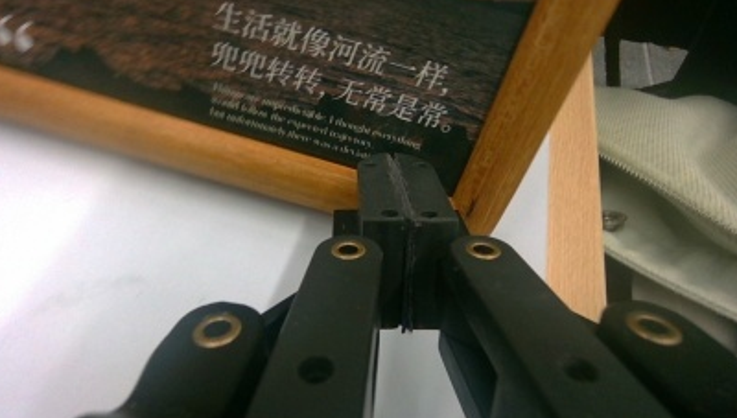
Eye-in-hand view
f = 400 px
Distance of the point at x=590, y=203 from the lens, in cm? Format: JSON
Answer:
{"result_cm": 16.7}
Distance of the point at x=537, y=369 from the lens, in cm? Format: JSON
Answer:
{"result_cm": 4.8}
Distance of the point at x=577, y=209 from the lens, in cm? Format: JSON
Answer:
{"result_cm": 16.2}
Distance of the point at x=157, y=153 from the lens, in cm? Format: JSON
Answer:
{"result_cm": 11.2}
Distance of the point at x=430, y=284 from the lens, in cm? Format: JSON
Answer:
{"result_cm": 8.0}
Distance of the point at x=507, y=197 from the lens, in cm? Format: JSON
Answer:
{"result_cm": 10.1}
